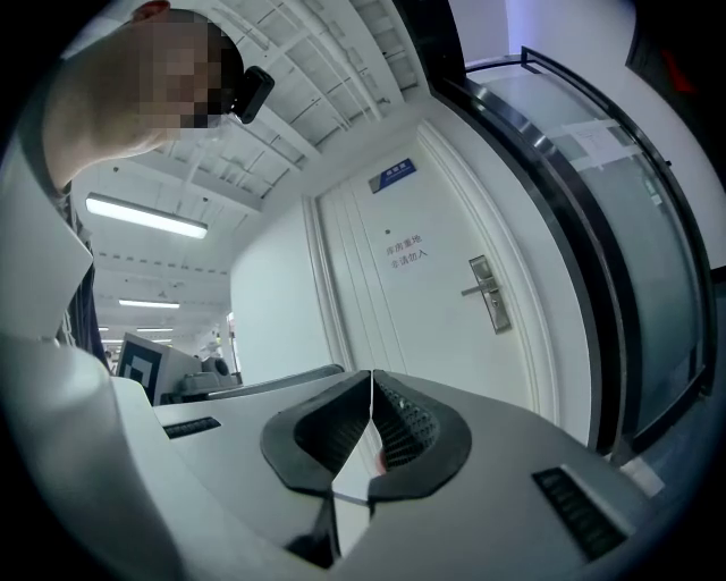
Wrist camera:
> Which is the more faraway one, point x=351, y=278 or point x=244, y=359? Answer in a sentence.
Of point x=351, y=278 and point x=244, y=359, the more remote from the camera is point x=244, y=359.
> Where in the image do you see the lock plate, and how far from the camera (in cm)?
x=488, y=296, 61.9 centimeters
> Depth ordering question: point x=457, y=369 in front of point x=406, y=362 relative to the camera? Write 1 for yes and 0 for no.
1
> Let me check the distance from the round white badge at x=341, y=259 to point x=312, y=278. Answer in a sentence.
No round white badge in view, so I can't say.
